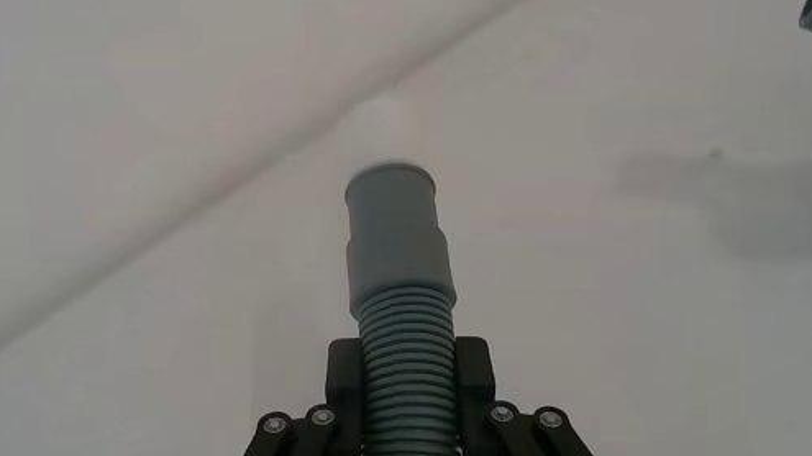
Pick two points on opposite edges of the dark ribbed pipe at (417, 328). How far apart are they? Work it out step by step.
Physical size ≈ 2.4 cm
Opposite edges: (360, 332), (453, 327)
Size in pixels = sqrt((453 - 360)^2 + (332 - 327)^2) = 93 px
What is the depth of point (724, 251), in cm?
24.9
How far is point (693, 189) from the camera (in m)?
0.274
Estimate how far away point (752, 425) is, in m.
0.199
